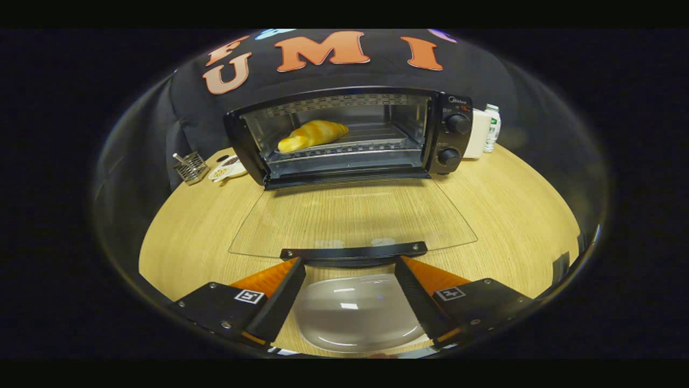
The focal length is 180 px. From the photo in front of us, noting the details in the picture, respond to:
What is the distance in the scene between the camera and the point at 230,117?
0.19m

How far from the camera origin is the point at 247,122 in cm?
21.7

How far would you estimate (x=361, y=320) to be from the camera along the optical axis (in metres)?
0.13

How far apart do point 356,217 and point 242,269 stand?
19.2 cm

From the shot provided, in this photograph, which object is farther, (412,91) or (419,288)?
(412,91)

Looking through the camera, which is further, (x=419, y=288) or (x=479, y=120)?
(x=479, y=120)

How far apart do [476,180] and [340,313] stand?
0.36 meters

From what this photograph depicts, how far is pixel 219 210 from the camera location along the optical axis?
0.30 metres

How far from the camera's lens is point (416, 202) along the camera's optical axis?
10.65 inches

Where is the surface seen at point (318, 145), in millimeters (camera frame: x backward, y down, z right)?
(-301, -114, -55)

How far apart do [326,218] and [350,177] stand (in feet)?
0.29

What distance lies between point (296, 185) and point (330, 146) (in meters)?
0.10

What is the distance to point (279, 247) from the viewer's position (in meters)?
0.23

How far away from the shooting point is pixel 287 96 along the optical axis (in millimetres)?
193

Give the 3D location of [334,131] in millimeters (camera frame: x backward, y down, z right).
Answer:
(-323, -157, -29)

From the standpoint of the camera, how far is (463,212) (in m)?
0.24
